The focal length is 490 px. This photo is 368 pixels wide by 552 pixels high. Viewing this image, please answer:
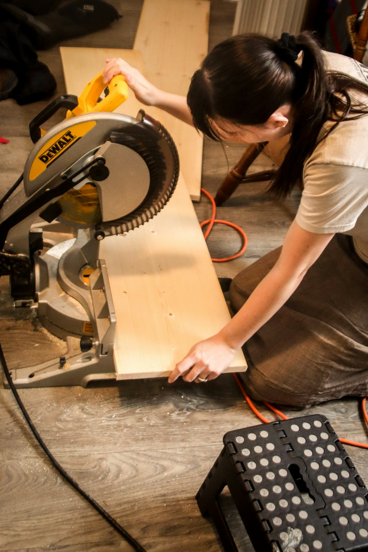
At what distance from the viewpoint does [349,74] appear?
1.03 m

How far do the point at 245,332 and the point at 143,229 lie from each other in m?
0.53

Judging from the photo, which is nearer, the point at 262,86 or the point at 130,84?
the point at 262,86

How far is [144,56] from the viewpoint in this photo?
2359 mm

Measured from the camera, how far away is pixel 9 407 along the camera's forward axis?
1.28m

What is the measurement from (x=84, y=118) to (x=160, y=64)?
1.46m

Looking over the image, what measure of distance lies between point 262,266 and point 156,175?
0.53 m

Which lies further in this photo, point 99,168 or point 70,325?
point 70,325

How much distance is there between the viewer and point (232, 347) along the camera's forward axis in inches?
47.9

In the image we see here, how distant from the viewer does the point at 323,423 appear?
3.55 feet

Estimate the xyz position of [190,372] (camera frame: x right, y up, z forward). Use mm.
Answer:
(16, -236, 1202)

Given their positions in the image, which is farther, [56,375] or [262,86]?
[56,375]

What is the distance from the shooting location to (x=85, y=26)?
9.29ft

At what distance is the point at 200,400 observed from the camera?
1.38 metres

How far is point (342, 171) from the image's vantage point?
0.96 metres

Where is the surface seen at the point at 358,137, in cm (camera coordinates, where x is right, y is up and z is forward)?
(34, 27, 96)

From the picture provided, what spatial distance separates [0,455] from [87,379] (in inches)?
10.7

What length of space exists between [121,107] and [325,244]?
3.70 ft

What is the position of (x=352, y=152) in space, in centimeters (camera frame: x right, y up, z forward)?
(33, 24, 95)

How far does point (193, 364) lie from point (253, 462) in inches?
11.4

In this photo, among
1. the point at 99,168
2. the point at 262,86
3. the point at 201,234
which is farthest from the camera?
the point at 201,234

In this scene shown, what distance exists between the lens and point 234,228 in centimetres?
193

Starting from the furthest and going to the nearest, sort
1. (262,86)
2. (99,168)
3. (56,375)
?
(56,375) → (99,168) → (262,86)
